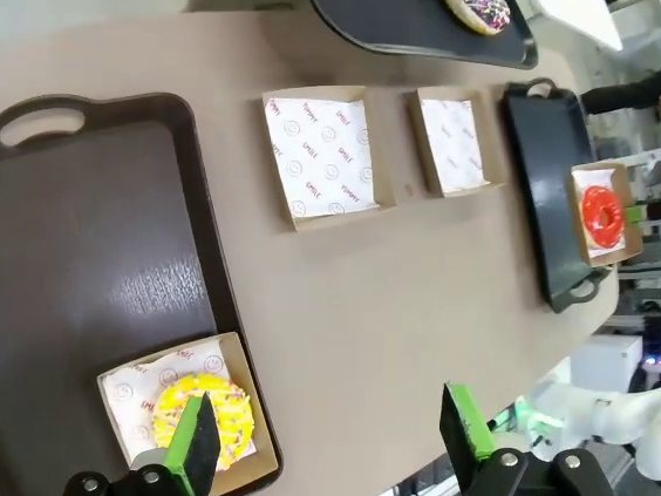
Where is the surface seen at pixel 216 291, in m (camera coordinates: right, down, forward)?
(-0.105, 0.039, 0.380)

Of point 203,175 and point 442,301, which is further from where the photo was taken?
point 442,301

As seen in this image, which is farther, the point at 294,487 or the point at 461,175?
the point at 461,175

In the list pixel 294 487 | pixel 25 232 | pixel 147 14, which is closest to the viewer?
pixel 25 232

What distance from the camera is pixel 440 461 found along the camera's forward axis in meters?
0.68

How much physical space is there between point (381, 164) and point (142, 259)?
0.28 meters

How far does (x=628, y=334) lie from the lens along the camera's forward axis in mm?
1922

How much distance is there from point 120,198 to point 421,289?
0.36 meters

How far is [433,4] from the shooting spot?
1.343 feet

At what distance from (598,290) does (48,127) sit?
2.950 ft

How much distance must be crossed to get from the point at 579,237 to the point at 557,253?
177mm

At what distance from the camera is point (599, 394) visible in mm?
753

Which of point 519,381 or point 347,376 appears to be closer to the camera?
point 347,376

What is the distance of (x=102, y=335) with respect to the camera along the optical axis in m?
0.34

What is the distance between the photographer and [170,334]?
366 millimetres

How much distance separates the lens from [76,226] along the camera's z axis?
0.33 metres

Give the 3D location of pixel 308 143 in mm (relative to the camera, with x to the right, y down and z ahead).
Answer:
(-24, -114, 454)

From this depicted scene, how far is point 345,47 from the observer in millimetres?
492

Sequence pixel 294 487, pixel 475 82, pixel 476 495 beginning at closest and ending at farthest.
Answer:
pixel 476 495
pixel 294 487
pixel 475 82

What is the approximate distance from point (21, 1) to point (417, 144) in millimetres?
507

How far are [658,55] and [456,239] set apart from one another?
3551 millimetres

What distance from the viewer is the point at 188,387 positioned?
1.115 feet

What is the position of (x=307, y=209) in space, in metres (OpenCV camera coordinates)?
(-0.024, -0.041, 0.448)
